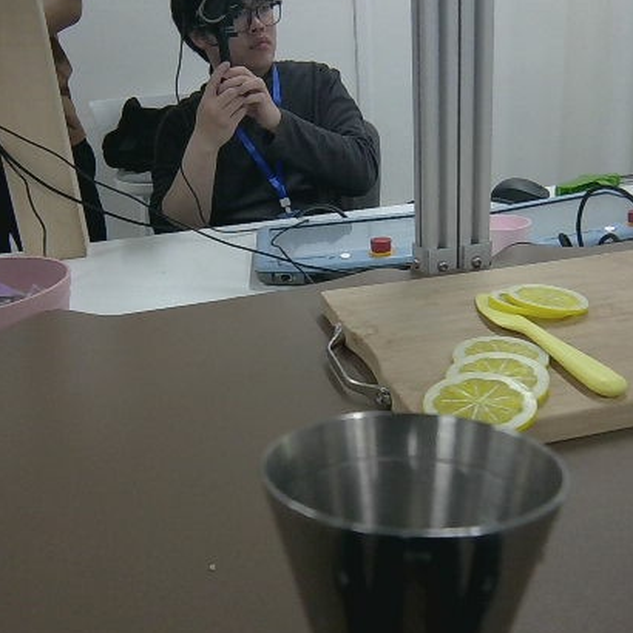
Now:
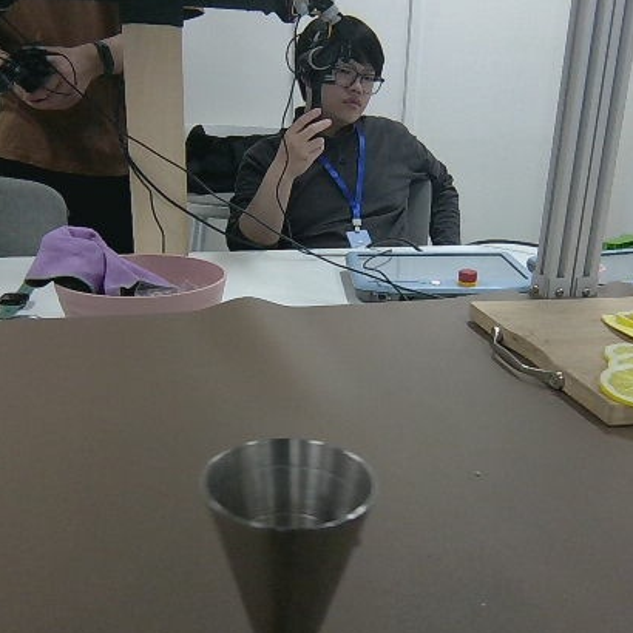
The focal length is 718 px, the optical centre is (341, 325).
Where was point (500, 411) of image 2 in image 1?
hidden
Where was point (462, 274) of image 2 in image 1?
[374, 243]
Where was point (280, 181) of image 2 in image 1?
[202, 151]
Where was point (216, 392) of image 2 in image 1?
out of view
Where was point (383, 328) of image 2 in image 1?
[210, 335]
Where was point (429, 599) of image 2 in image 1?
out of view
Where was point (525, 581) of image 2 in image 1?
out of view
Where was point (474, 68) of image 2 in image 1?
hidden
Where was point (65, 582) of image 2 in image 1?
out of view
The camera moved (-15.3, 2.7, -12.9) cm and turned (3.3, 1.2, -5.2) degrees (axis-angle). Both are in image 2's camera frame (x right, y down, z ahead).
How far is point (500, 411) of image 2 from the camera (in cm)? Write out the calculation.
Same point in image 1: hidden, so can't triangulate
Estimated depth ≈ 51.4 cm
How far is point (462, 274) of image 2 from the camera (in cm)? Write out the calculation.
Same point in image 1: (374, 243)
Lens distortion: small
Without the rotation = (374, 243) rotated by (-3.3, -1.2, 5.2) degrees = (364, 287)
Parallax in x = 364 - 462 = -98 px
Pixels from centre = 364 - 341 = 23 px
Depth = (focal length · move right - pixels from centre · move ahead) / parallax = (718 · (-15.3) - 23 · (-12.9)) / (-98) = (-10985.4 - (-296.7)) / (-98) = -10688.7 / (-98) = 109.1 cm
